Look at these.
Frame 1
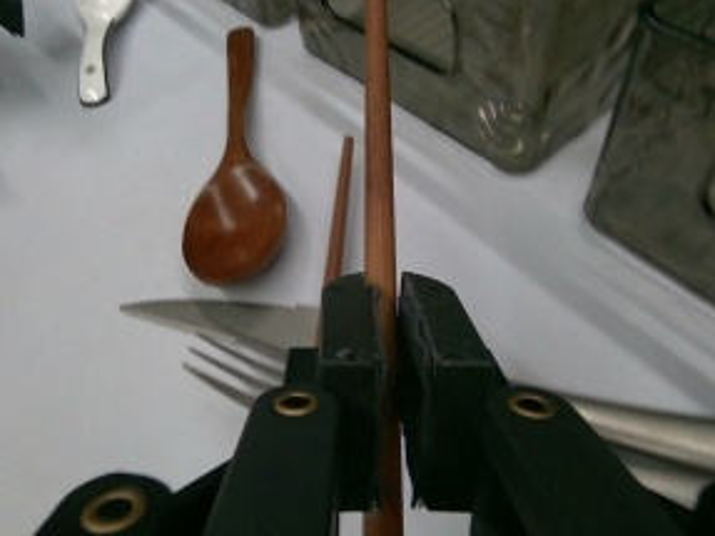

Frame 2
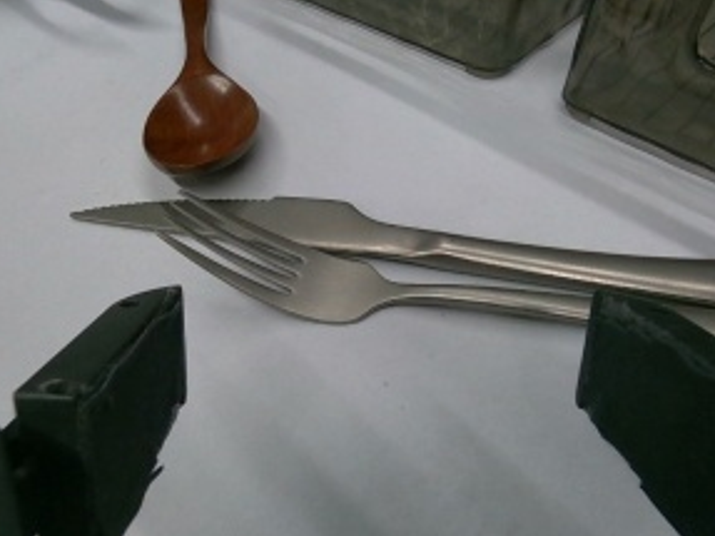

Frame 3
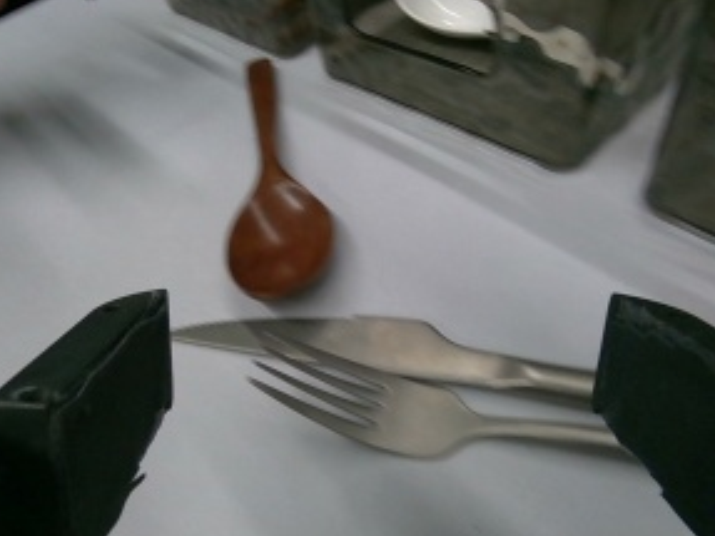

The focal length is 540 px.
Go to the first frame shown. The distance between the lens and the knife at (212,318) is twenty centimetres.
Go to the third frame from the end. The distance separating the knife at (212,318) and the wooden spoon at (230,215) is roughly four centimetres.
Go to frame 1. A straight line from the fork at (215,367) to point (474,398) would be thirteen centimetres long.
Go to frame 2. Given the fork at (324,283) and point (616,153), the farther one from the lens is point (616,153).
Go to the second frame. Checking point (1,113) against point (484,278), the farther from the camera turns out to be point (1,113).
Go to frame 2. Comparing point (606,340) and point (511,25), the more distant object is point (511,25).
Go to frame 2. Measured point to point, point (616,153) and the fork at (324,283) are eleven centimetres apart.
